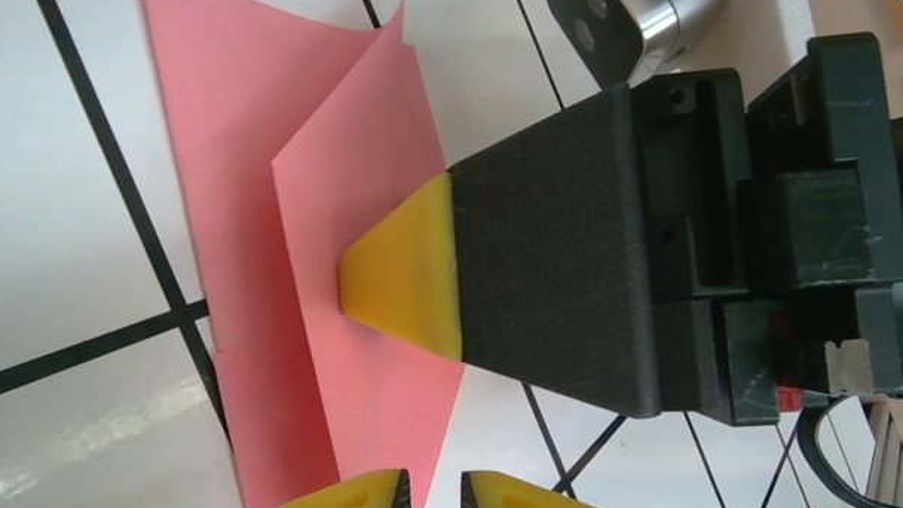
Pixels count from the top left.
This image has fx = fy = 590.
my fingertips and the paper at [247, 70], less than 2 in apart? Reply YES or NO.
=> NO.
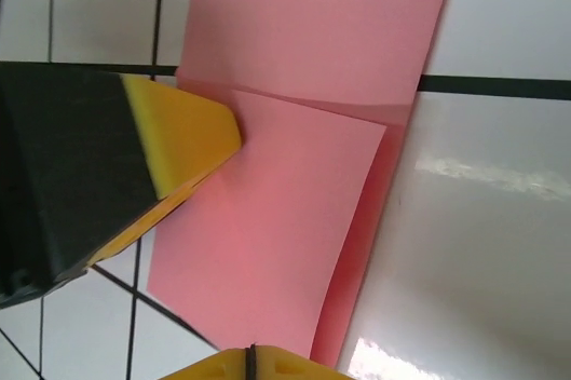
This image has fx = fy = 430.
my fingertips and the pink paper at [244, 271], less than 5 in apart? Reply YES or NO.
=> YES.
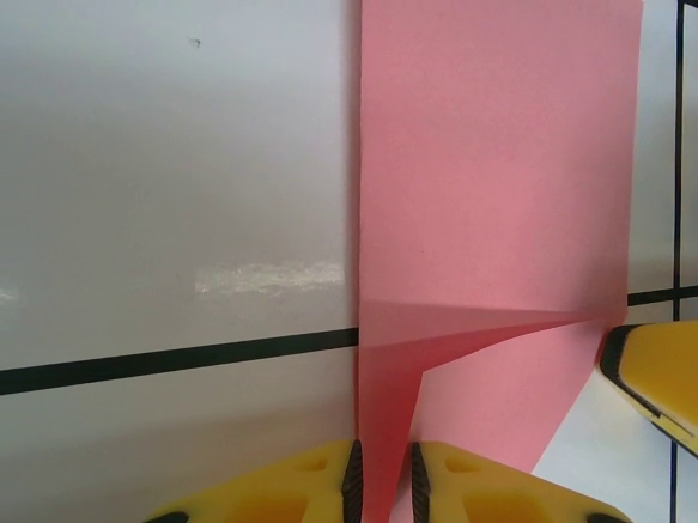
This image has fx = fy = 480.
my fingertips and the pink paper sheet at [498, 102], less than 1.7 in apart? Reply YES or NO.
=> NO.
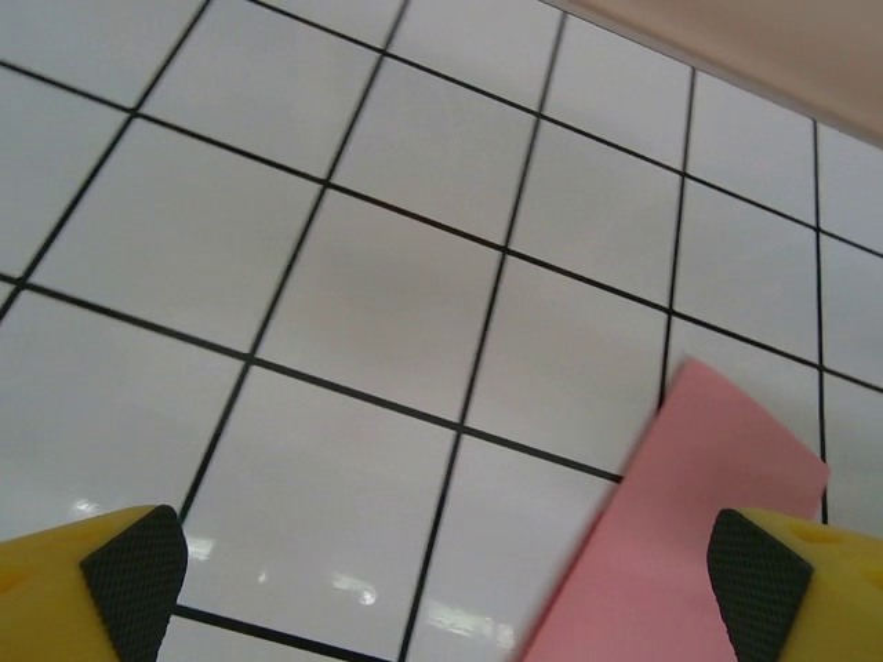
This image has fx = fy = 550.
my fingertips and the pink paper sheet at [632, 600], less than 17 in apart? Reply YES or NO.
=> YES.
